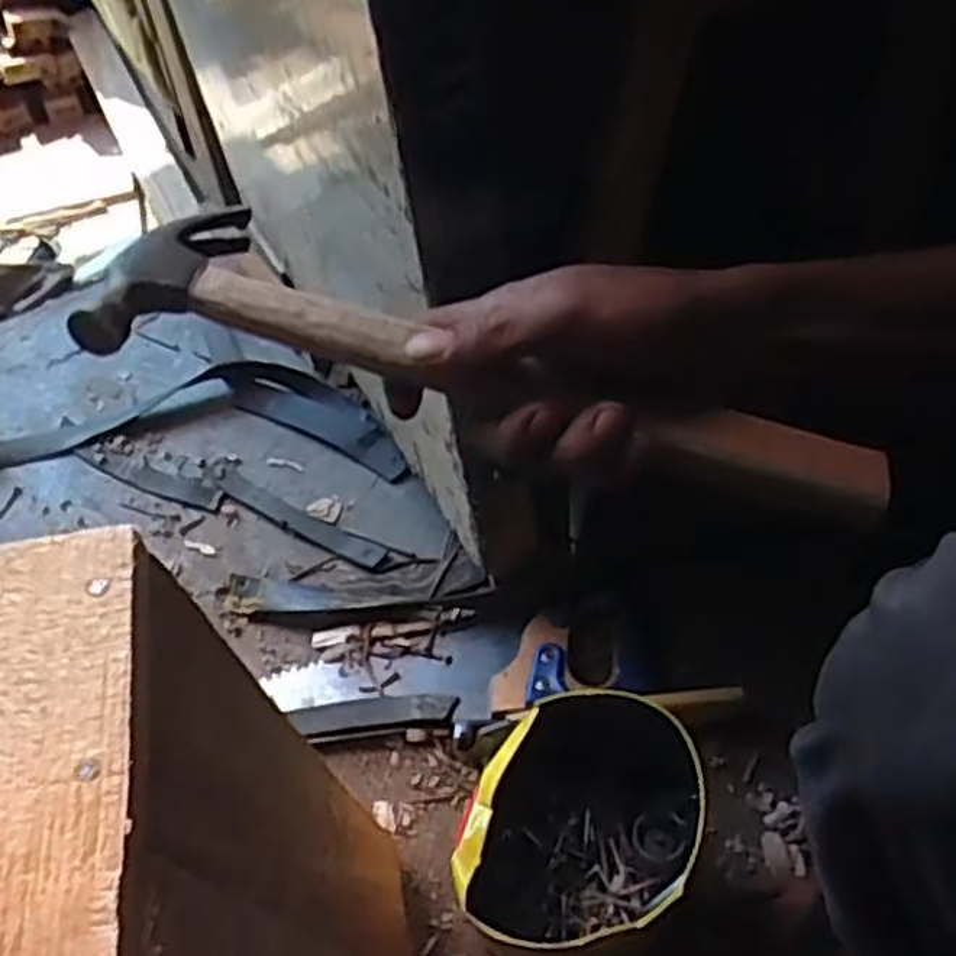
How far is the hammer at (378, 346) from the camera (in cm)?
39.6
